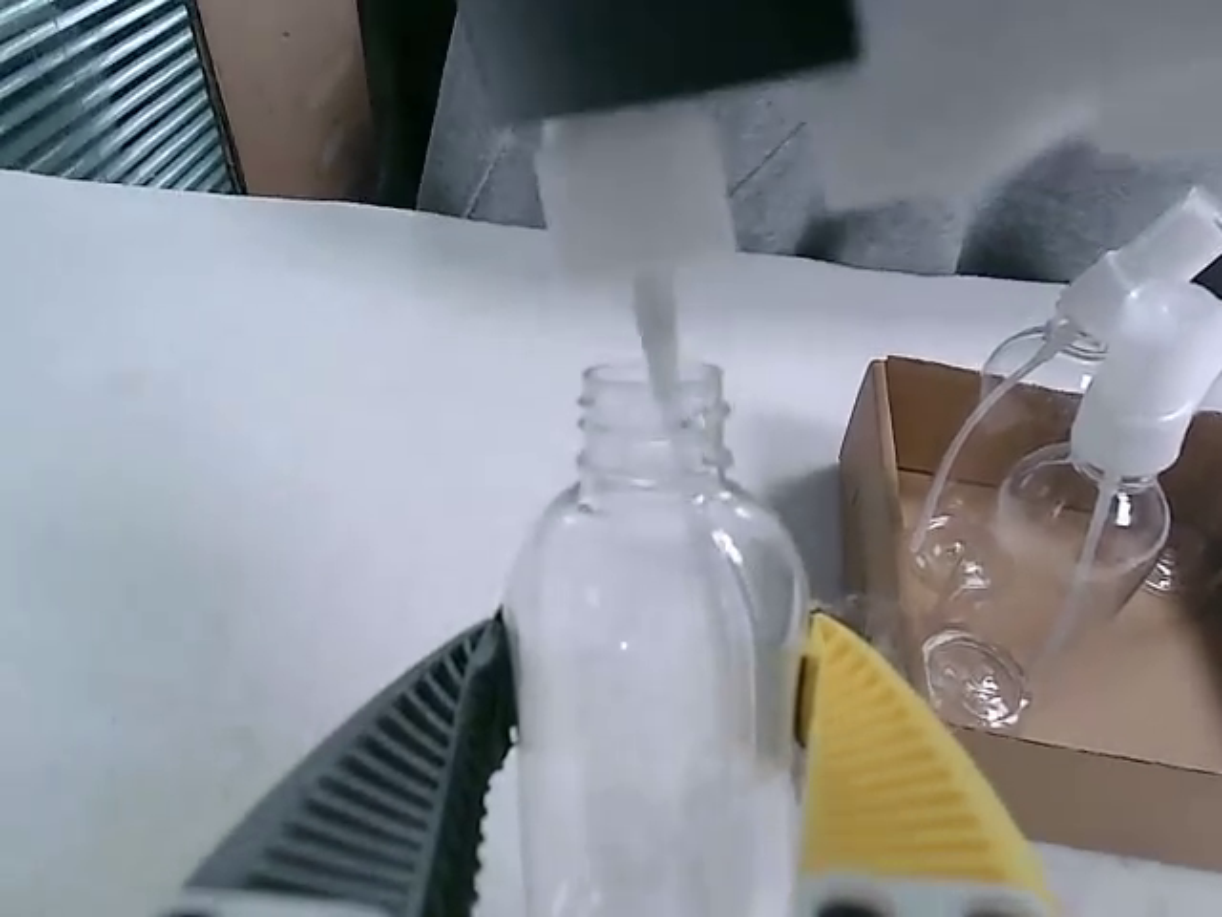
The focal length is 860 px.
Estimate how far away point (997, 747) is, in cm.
21.7
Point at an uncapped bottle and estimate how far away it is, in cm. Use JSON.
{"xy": [650, 612], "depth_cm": 10.8}
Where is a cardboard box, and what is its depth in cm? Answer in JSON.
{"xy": [1032, 793], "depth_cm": 22.8}
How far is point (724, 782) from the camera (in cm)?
11.7
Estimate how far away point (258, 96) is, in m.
0.910
